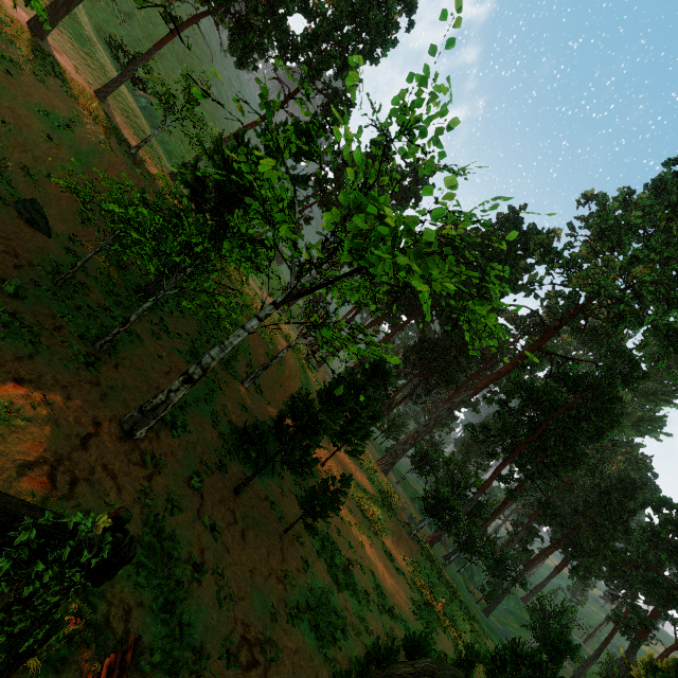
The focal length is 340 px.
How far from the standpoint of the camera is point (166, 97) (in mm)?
23188

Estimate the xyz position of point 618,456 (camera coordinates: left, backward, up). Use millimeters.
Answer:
(-49046, -59562, -20568)

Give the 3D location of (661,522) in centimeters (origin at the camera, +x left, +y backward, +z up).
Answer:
(-3664, -3850, -2087)

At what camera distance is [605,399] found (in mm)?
35344

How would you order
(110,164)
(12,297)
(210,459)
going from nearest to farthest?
(12,297) → (210,459) → (110,164)

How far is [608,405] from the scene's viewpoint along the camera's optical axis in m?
35.7

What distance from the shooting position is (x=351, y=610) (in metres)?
14.4

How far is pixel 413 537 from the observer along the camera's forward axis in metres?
30.3

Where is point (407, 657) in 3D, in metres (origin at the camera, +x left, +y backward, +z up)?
(-1.74, -8.63, -8.11)

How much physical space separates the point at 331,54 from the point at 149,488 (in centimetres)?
3870

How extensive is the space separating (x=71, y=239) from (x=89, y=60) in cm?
2579

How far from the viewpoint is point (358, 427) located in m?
25.7

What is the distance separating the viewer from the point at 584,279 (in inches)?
1325

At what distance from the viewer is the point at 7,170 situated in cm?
1644

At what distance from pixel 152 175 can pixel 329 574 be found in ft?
96.3

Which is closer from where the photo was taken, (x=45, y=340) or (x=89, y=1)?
(x=45, y=340)

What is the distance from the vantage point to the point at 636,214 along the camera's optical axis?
3384 centimetres

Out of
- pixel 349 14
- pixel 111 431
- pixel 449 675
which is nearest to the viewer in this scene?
pixel 449 675

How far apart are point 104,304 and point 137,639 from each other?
1335 centimetres

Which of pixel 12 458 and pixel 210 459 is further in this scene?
pixel 210 459

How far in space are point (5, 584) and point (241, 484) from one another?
37.7ft

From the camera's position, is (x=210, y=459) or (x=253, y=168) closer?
(x=253, y=168)

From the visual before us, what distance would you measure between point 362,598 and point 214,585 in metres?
9.76
